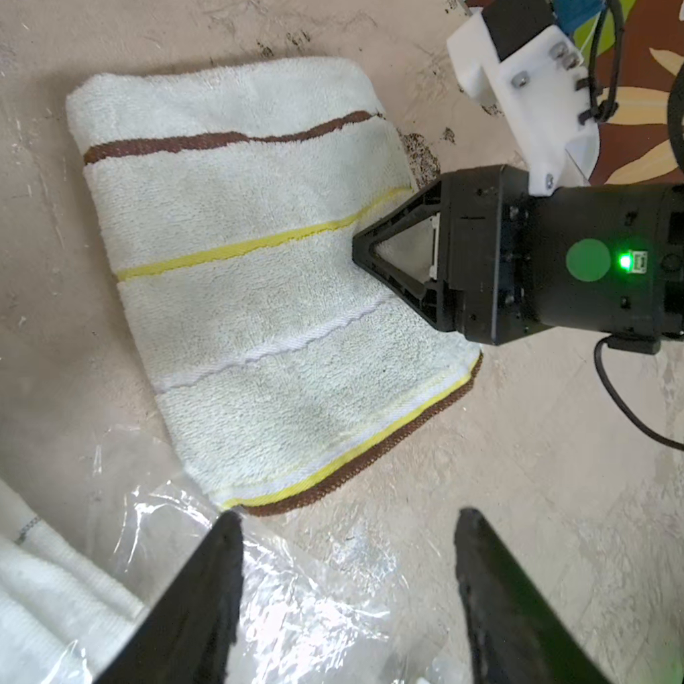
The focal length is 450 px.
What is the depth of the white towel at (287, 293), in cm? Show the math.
Real size ~ 21.3 cm
Opposite edges: (203, 72), (355, 472)
Size in pixels = sqrt((355 - 203)**2 + (472 - 72)**2) = 428 px
Distance = focal length * real size / size in pixels = 450 * 21.3 / 428 = 22.4 cm
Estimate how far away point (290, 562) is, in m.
0.214
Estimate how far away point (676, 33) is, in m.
0.369
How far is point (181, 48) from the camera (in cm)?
26.3
